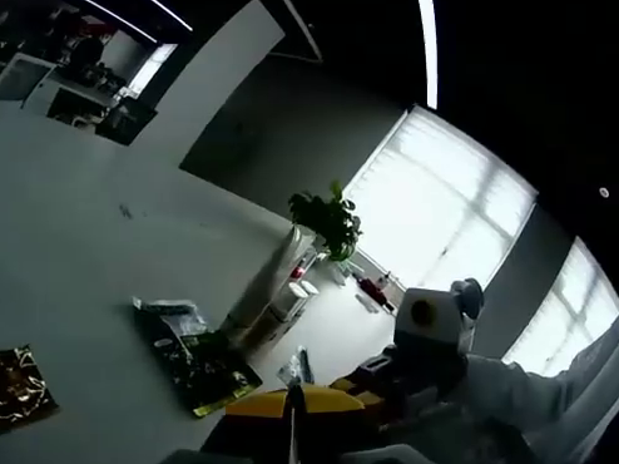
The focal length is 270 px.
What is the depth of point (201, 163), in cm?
339.9
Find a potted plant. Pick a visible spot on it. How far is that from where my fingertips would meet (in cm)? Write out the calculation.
Where the fingertips would meet: at (285, 366), depth ~ 12.4 cm
Potted plant: at (331, 217), depth ~ 114.4 cm
Forward = object depth - fingertip depth = 114.4 - 12.4 = 102.0 cm
Right of the fingertips ~ 18.2 cm
Down from the fingertips ~ -25.7 cm
Straight-line distance = sqrt(forward**2 + right**2 + down**2) = sqrt(102.0**2 + 18.2**2 + (-25.7)**2) = 106.8 cm
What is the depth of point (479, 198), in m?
2.166
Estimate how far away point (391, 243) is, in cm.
254.1
